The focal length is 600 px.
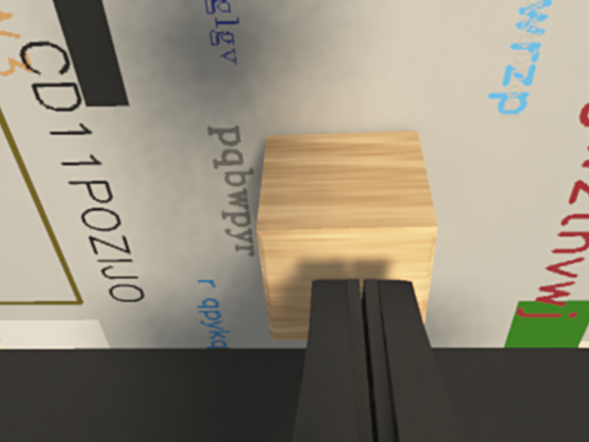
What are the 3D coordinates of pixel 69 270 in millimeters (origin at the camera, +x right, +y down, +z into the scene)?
(-64, 14, 173)

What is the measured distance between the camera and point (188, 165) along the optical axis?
146mm

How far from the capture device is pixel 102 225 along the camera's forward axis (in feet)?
0.525

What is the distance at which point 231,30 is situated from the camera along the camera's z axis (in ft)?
0.401

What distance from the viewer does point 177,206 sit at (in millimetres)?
155

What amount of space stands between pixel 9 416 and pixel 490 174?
8.73 inches

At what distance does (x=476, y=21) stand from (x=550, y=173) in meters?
0.045

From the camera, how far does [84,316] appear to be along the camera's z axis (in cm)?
18.6

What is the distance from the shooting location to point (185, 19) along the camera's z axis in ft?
0.397

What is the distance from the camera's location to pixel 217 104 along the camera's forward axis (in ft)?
0.440

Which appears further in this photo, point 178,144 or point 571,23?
point 178,144

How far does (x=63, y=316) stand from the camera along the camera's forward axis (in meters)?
0.187

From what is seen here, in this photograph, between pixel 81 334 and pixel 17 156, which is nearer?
pixel 17 156

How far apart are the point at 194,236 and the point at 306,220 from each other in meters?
0.055

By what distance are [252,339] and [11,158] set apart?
8.9 cm

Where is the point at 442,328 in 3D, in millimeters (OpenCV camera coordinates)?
(45, 33, 186)

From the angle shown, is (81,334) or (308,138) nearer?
(308,138)

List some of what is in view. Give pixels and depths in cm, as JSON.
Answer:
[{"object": "block", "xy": [341, 219], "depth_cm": 11.5}, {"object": "book", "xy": [172, 112], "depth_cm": 13.6}]
